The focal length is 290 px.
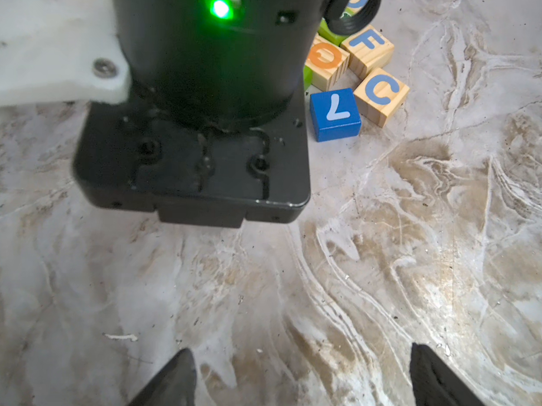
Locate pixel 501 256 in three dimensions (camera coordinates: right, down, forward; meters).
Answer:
(0.144, 0.031, 0.166)

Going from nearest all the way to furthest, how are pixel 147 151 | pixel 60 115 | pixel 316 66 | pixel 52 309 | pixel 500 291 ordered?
pixel 147 151
pixel 500 291
pixel 52 309
pixel 316 66
pixel 60 115

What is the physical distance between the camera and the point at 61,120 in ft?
0.75

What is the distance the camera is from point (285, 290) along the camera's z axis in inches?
6.80

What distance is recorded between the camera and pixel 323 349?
16.1 cm

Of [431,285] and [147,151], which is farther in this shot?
[431,285]

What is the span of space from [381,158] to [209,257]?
129 mm

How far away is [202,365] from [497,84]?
275 millimetres

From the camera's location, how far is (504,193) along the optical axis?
17.8cm

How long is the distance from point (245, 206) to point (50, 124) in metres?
0.21

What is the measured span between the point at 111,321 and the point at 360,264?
14.5 cm

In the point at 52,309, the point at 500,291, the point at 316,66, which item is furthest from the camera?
the point at 316,66

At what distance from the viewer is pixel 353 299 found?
16.7 cm

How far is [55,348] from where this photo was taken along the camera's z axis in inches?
6.93

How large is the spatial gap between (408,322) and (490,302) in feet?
0.17

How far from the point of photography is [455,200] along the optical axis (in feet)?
0.59

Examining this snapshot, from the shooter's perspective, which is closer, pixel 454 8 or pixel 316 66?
pixel 316 66

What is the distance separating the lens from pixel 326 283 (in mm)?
172

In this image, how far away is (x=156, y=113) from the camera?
9.2 cm

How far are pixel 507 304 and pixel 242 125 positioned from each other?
0.587 ft

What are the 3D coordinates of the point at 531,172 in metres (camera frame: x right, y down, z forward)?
(0.180, -0.020, 0.181)

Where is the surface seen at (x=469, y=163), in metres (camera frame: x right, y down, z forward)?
(0.139, -0.026, 0.187)

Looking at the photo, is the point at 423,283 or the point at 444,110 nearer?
the point at 423,283
